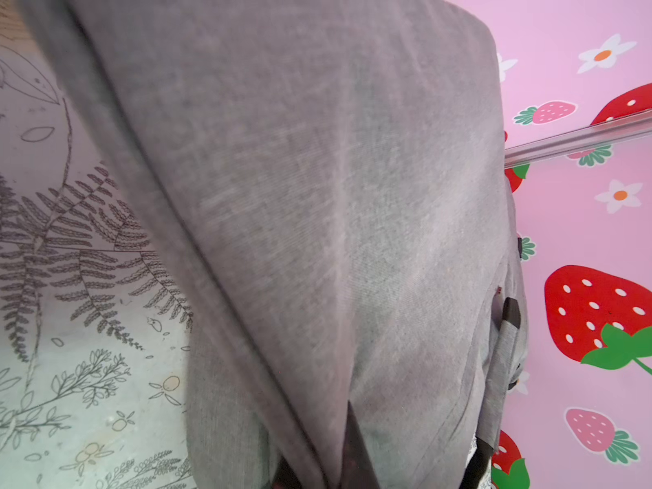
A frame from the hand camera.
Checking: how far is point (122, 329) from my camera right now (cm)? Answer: about 14.5 cm
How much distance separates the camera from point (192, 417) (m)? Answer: about 0.154 m
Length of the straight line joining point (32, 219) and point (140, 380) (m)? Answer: about 0.089 m
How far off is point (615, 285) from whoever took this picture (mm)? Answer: about 510 mm
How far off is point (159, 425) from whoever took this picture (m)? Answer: about 0.154 m
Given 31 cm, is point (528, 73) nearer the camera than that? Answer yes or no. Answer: no
